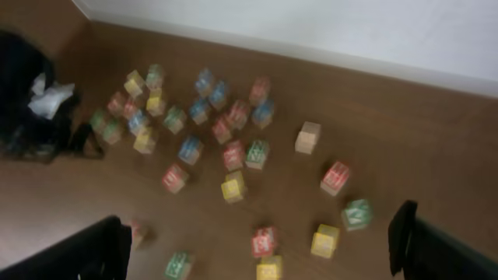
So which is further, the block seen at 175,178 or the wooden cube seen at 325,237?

the block

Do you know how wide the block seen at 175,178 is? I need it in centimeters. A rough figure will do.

around 5 cm

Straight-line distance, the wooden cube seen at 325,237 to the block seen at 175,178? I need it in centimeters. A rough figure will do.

around 30 cm

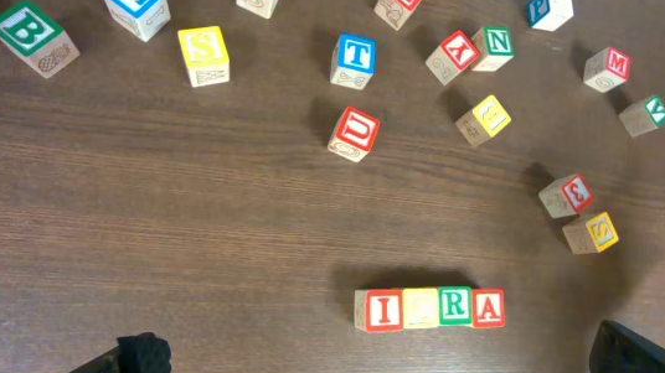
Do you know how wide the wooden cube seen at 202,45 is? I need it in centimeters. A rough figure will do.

around 3 cm

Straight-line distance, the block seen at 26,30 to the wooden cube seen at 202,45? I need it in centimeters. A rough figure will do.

around 11 cm

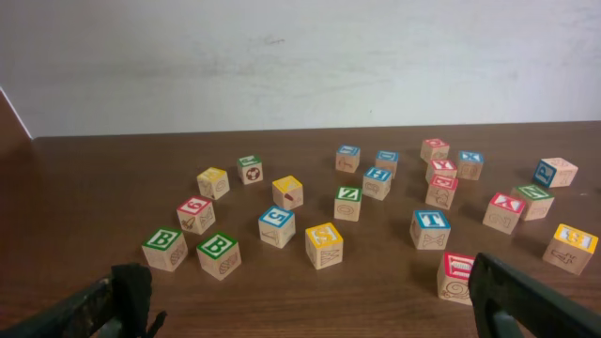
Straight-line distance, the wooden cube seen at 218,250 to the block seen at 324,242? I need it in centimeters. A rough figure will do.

around 10 cm

